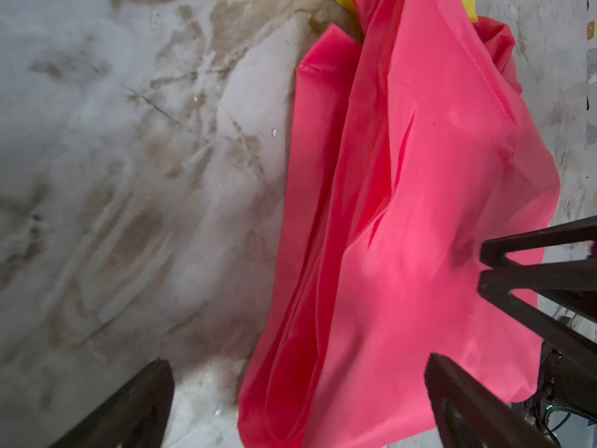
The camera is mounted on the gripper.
Would lining up on the cloth at [423, 169] mean heading right?
Answer:
yep
What's the forward offset of the cloth at [423, 169] from the fingertips along the tool axis? Tell me briefly.
Answer:
Roughly 67 mm.
Which vertical adjustment, up or down in the camera picture, aims the jaws straight at the cloth at [423, 169]? Tell me briefly.
Answer:
It has to go up to point at the cloth at [423, 169].
